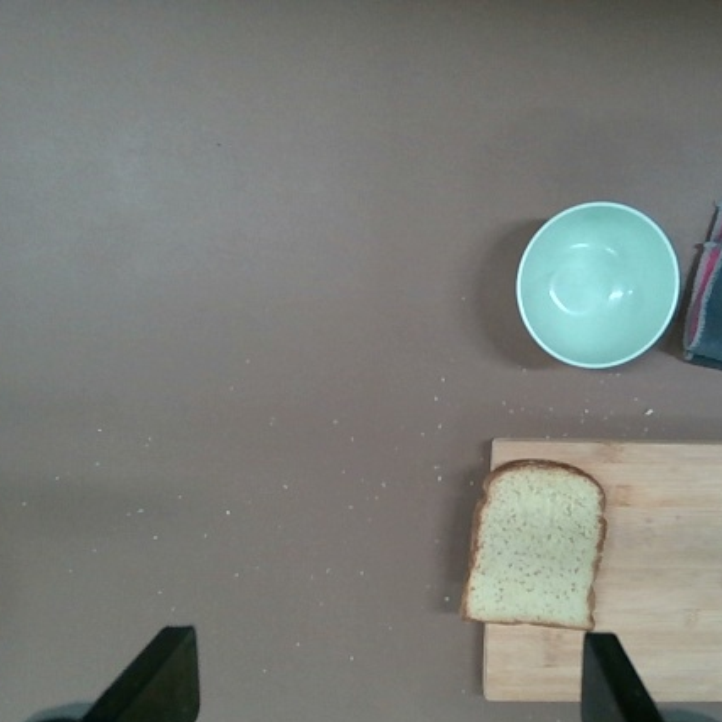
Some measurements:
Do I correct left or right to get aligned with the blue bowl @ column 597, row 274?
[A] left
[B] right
B

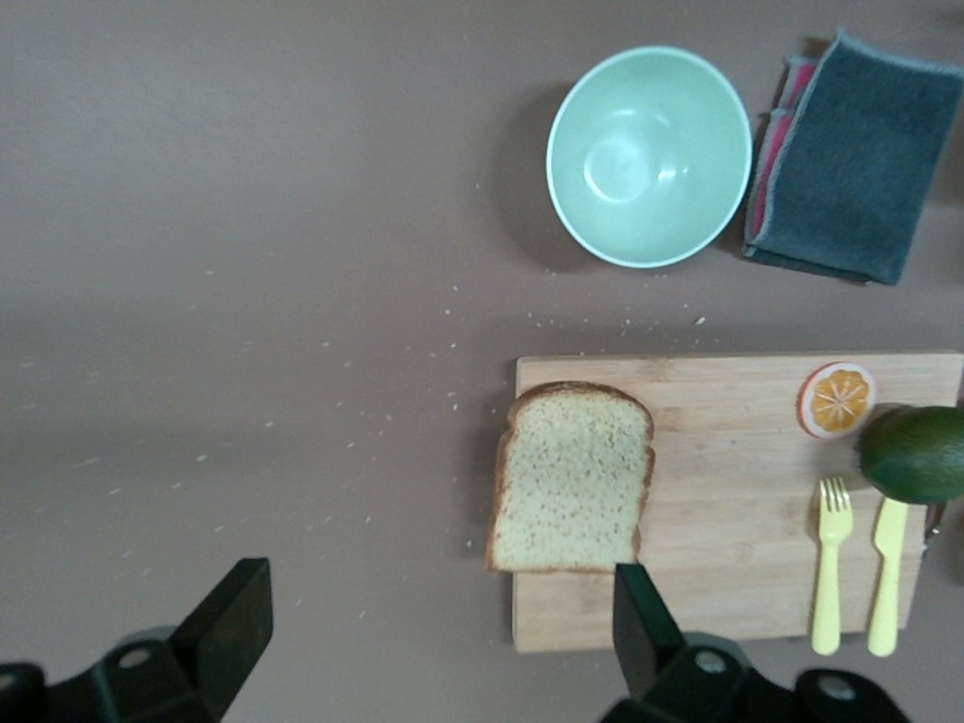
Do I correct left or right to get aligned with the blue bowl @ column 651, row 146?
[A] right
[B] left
A

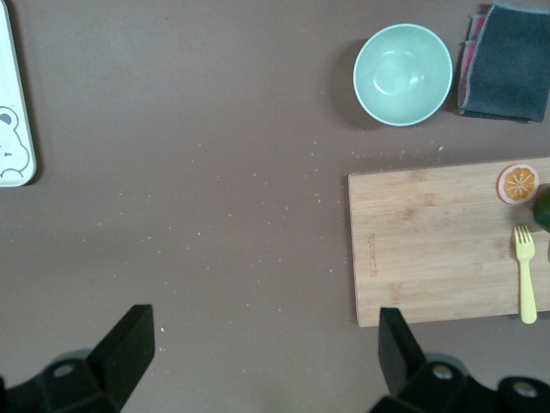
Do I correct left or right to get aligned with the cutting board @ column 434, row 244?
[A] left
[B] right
B

